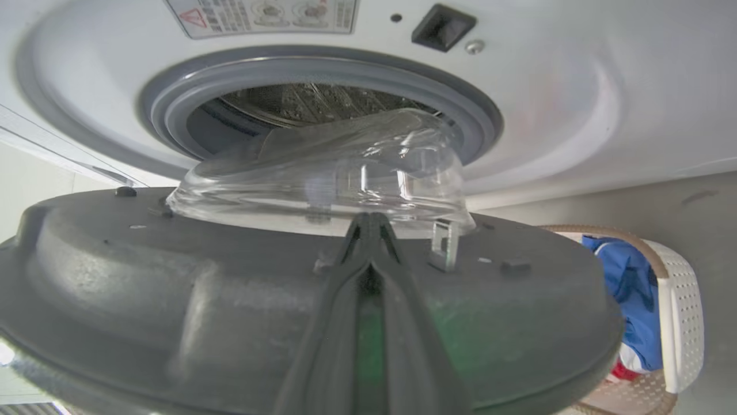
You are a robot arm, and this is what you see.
The distance from the camera to pixel (x=639, y=86) comes out to 15.3 cm.
In camera coordinates, the grey gasket near (x=322, y=67) has a depth of 16.8 cm.
The real-world distance between pixel (x=671, y=92) and pixel (x=379, y=31) is approximately 17.4 cm.
Measured from the camera, the farther of pixel (x=145, y=71) and pixel (x=656, y=264) is pixel (x=656, y=264).
Looking at pixel (x=530, y=153) and pixel (x=487, y=32), the camera sits closer to pixel (x=487, y=32).
Between pixel (x=639, y=86) and the grey gasket near (x=322, y=67), the distance is 18.2 cm.
